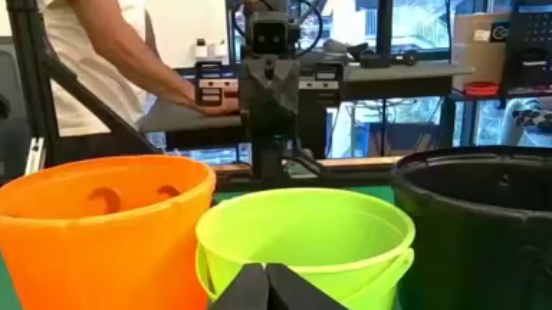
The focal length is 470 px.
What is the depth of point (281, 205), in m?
0.392
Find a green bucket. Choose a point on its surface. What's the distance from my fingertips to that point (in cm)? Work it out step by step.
Where the fingertips would meet: pixel (271, 283), depth ≈ 10.9 cm
Green bucket: pixel (328, 231), depth ≈ 38.5 cm
Ahead = object depth - fingertip depth = 38.5 - 10.9 = 27.6 cm
Right of the fingertips ≈ 7.3 cm
Down from the fingertips ≈ 0.5 cm
Total distance = sqrt(ahead^2 + right^2 + down^2) = sqrt(27.6^2 + 7.3^2 + 0.5^2) = 28.6 cm
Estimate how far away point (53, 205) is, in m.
0.428
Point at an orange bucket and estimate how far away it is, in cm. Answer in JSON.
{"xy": [92, 221], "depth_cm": 29.2}
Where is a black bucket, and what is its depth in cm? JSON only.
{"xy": [545, 223], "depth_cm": 25.2}
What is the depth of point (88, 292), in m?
0.317
